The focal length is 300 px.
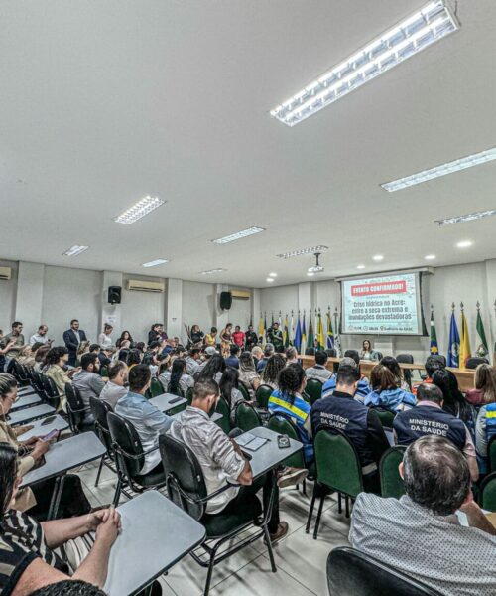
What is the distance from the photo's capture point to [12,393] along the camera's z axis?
91.7 inches

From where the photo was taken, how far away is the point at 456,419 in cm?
203

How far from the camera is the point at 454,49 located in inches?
68.2

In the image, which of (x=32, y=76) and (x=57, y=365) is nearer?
(x=32, y=76)

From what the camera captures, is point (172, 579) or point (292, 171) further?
point (292, 171)

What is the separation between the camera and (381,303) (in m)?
9.13

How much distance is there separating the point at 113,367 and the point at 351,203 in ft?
11.5

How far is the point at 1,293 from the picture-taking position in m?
7.74

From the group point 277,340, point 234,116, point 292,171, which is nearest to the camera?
point 234,116

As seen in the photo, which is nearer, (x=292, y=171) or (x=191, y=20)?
(x=191, y=20)

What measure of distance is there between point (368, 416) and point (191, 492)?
1.31 m

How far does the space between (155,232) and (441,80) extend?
14.7 ft

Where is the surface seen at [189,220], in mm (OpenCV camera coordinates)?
(-900, -1208, 4723)

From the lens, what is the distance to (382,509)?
111 cm

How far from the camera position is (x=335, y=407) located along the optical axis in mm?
2326

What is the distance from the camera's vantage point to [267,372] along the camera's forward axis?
3.71 m

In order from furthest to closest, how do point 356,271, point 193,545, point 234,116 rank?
point 356,271 > point 234,116 > point 193,545

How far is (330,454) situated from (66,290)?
895cm

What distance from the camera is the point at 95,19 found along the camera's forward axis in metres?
1.58

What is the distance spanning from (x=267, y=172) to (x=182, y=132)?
1.01 meters

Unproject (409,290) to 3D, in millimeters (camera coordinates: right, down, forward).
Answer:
(4530, -209, 8555)

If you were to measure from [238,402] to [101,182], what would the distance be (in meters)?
2.88

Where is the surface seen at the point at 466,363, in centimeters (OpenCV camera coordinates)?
(440, 131, 612)
